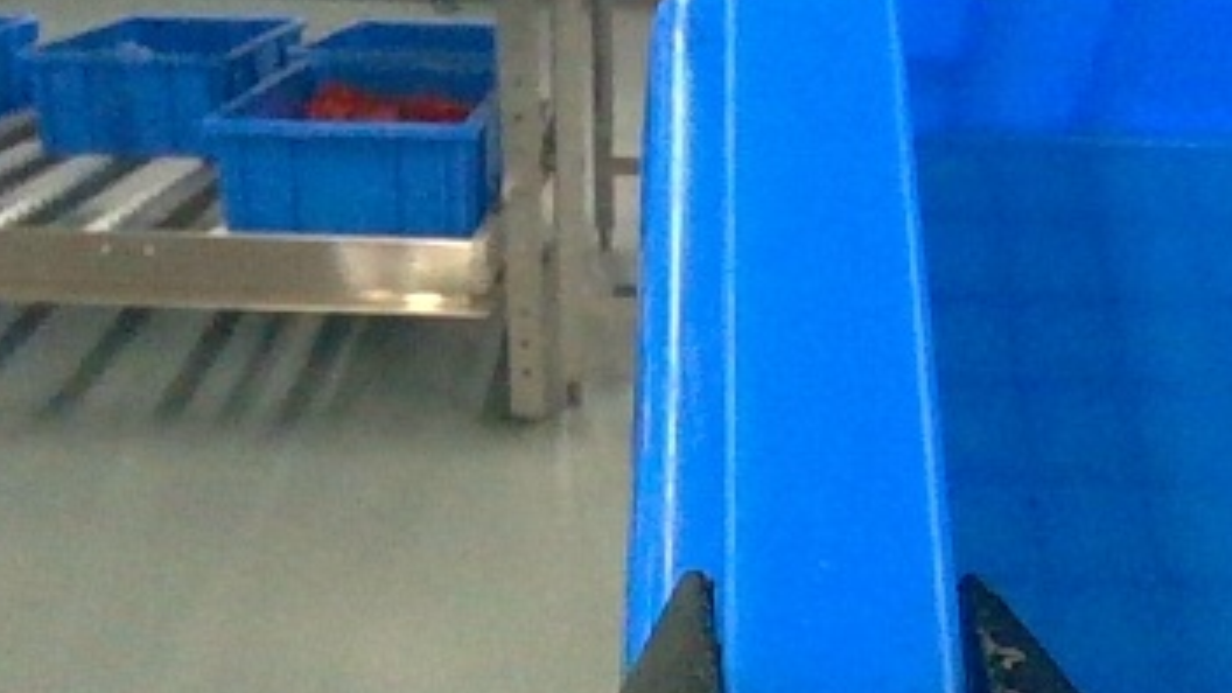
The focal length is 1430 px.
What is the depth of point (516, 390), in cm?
202.9
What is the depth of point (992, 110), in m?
0.31
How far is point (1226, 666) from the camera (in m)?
0.26
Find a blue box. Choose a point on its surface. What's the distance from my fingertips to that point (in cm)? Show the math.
Where the fingertips would meet: pixel (838, 640), depth: about 10.0 cm
Blue box: pixel (295, 176), depth: about 176.9 cm
Ahead = object depth - fingertip depth = 176.9 - 10.0 = 166.9 cm
Right of the fingertips: about -53.0 cm
Down from the fingertips: about -20.1 cm
Distance = sqrt(ahead^2 + right^2 + down^2) = sqrt(166.9^2 + (-53.0)^2 + (-20.1)^2) = 176.3 cm
